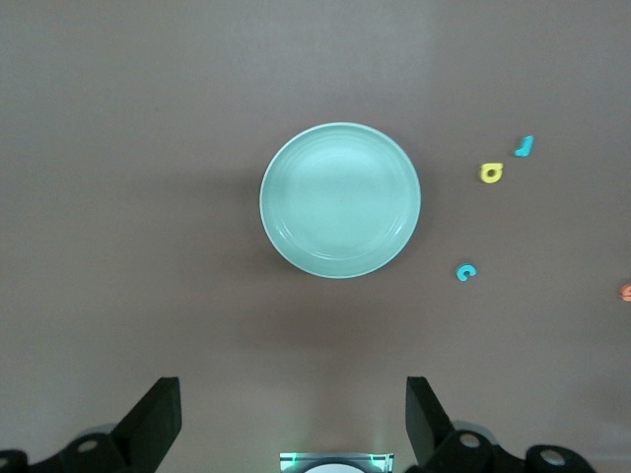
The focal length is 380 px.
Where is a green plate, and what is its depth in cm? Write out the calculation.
Position in the image: (340, 187)
Edge pixels: (260, 200), (420, 200)
Size in pixels = 420 − 260 = 160 px
Actual size ≈ 19.6 cm
Distance = focal length × actual size ÷ size in pixels = 380 × 19.6 ÷ 160 = 46.6 cm
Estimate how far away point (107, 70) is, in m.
0.436
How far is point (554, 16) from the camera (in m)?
0.425
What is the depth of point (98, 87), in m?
0.443
